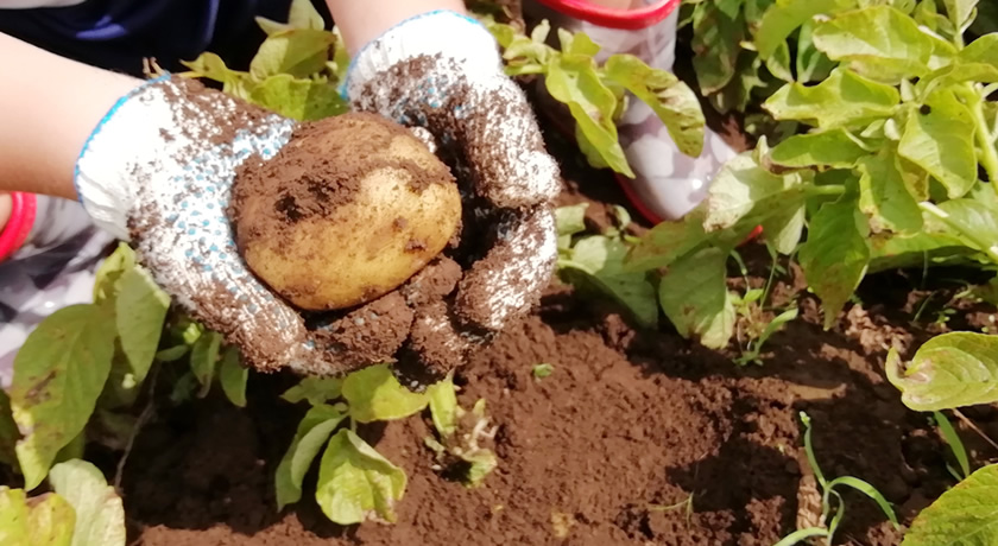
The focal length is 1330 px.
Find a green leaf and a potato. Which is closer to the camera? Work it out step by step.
Green leaf: at (58, 382), depth ≈ 64.3 cm
Potato: at (343, 213), depth ≈ 56.9 cm
Comparison: 56.9 < 64.3
Answer: potato
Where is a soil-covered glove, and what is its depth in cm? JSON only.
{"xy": [480, 153], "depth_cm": 60.6}
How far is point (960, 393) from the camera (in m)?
0.567
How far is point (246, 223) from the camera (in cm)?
58.7
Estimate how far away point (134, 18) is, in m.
0.761
